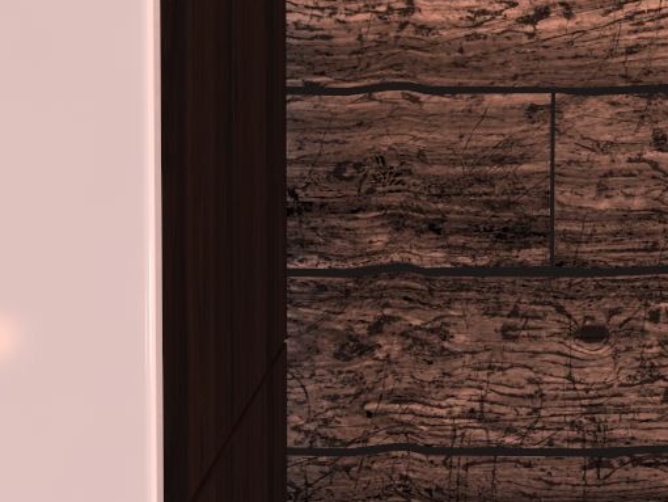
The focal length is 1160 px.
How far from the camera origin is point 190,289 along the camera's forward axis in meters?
0.38

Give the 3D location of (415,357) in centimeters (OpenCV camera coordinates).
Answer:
(9, 11, 123)

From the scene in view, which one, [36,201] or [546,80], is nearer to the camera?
[36,201]

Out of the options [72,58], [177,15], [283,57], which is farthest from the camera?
[283,57]

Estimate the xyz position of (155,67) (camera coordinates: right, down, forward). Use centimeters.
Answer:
(-5, -5, 30)

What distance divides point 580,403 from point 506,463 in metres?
0.10

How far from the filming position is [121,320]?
0.30 m

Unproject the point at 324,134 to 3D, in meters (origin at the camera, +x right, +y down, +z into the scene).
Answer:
(-0.01, -0.12, 1.23)

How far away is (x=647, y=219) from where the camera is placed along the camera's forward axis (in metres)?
1.23

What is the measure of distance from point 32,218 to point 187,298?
0.09 meters

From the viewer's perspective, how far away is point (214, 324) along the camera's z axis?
451 mm

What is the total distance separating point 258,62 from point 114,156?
0.40m

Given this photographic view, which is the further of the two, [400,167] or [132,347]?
[400,167]

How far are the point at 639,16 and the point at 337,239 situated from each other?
0.40m

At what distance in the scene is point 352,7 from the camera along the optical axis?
4.05 ft

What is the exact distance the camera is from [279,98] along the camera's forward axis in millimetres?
904

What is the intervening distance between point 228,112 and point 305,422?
30.2 inches

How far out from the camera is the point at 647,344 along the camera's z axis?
123 cm

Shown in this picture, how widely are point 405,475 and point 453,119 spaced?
38cm

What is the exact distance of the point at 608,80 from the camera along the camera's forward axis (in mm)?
1228

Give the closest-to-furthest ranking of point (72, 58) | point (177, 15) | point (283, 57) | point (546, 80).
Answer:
point (72, 58) < point (177, 15) < point (283, 57) < point (546, 80)

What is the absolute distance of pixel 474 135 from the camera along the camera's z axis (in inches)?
48.4
